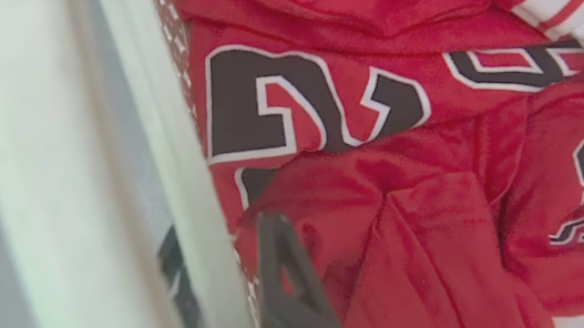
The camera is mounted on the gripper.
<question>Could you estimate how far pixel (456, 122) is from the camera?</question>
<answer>Approx. 9.7 in</answer>
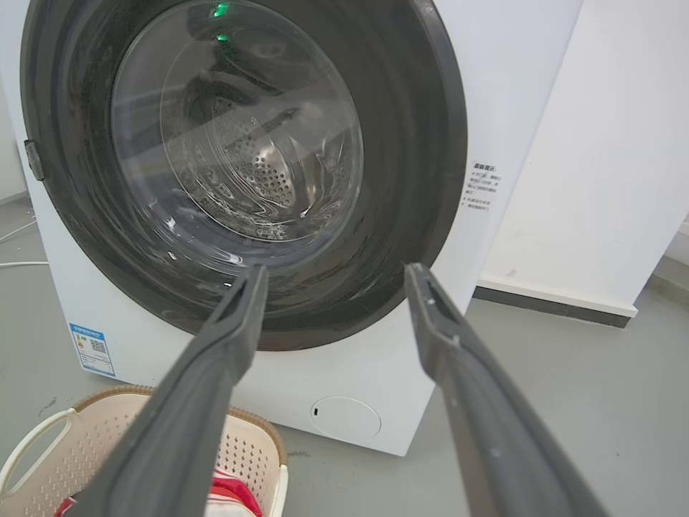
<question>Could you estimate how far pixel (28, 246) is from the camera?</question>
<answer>Approx. 41.1 in</answer>
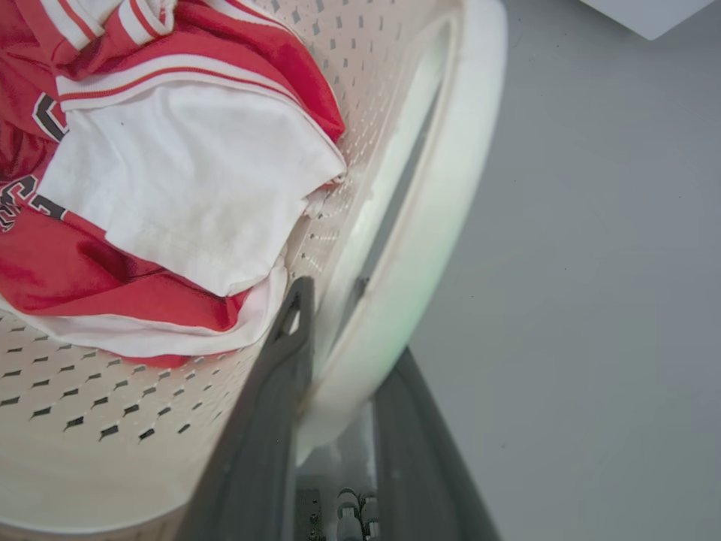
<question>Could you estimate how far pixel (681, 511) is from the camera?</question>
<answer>Approx. 16.4 in</answer>
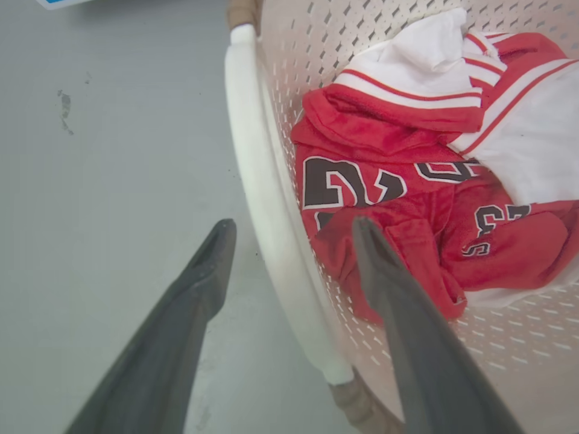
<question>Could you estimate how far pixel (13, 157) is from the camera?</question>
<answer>Approx. 11.1 in</answer>
